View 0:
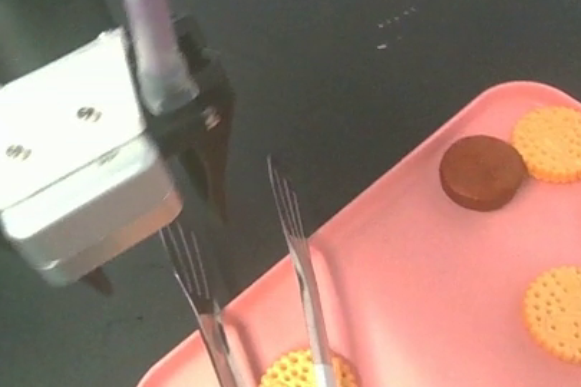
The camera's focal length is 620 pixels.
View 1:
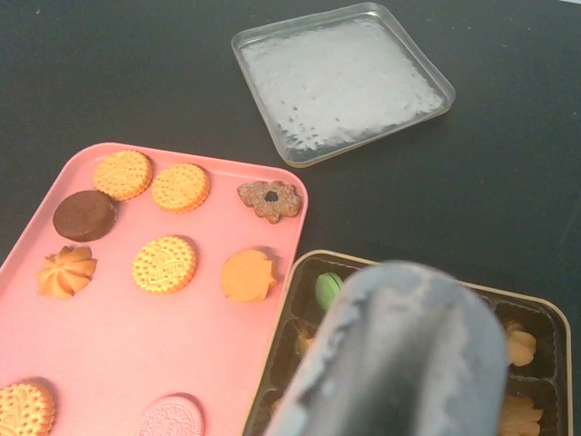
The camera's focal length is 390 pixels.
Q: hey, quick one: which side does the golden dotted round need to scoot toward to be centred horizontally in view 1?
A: Right
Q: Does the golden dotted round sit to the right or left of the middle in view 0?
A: Right
